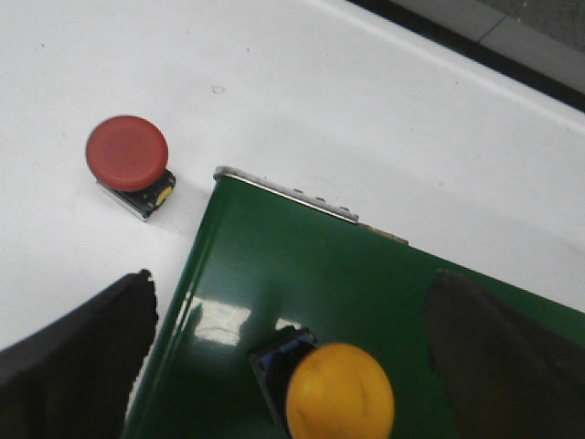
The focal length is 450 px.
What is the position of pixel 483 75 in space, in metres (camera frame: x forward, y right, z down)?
(0.383, 0.160, -0.106)

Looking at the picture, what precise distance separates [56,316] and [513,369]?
0.264 metres

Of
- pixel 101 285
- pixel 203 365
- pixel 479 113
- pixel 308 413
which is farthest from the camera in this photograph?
pixel 479 113

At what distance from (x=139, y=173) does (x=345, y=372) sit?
13.5 centimetres

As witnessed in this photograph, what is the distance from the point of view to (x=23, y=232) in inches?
10.65

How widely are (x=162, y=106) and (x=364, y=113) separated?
0.489 feet

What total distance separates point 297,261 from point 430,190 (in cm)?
15.4

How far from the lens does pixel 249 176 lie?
9.46 inches

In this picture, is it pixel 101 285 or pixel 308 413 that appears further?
pixel 101 285

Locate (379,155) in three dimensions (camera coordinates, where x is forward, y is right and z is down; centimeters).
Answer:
(34.1, 6.6, -3.4)

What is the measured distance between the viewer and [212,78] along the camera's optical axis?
0.323 meters

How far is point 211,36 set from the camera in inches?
13.02

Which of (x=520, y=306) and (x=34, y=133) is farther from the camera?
(x=34, y=133)

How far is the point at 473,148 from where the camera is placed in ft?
1.195

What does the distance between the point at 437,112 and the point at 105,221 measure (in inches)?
10.26

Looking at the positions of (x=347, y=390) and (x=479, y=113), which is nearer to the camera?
(x=347, y=390)

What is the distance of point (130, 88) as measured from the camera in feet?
1.007

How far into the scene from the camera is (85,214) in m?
0.281

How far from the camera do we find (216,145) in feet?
1.022

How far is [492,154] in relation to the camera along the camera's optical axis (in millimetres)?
367

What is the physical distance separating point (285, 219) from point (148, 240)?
101mm

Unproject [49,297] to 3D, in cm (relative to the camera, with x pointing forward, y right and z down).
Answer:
(26.7, -14.3, 5.7)

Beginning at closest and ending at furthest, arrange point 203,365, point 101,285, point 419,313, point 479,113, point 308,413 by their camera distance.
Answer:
1. point 308,413
2. point 203,365
3. point 419,313
4. point 101,285
5. point 479,113
